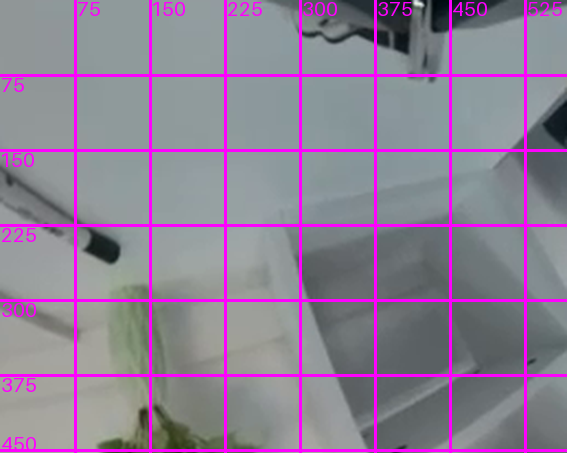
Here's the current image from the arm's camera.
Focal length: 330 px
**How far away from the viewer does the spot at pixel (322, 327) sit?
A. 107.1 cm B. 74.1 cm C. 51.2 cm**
C.

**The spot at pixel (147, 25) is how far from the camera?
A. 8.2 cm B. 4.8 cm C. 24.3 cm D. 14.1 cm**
D.

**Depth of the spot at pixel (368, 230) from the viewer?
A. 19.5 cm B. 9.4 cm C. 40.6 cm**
C.

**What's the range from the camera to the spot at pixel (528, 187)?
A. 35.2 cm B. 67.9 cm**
B.

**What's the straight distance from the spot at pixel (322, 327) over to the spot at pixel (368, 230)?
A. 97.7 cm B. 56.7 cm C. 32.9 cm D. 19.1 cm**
D.

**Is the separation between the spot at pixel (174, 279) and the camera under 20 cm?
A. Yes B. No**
B.

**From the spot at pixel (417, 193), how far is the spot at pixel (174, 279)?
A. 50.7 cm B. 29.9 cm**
B.

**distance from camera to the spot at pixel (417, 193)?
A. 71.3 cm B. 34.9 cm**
B.

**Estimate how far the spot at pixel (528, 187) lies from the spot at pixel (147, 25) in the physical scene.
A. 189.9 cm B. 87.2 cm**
B.

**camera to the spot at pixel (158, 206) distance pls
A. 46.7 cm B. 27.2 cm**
B.

